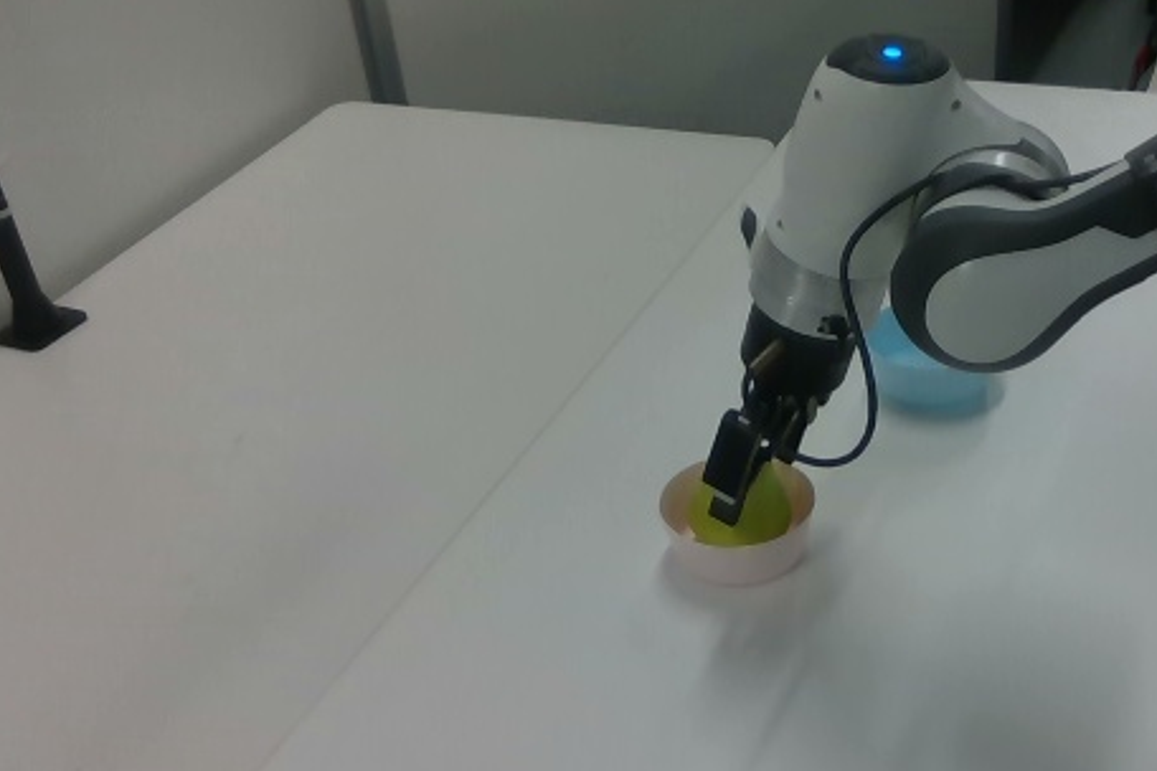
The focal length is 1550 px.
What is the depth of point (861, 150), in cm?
89.1
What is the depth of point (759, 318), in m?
0.999
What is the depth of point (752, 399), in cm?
102.8
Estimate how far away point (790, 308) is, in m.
0.968
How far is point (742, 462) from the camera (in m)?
1.017
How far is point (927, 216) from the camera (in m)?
0.875
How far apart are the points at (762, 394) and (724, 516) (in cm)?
9.8
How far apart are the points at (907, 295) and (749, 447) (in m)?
0.186
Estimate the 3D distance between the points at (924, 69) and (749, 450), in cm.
26.9
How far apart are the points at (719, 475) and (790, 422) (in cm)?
6.0
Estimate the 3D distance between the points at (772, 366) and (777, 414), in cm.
4.2
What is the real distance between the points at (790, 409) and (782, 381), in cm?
3.9
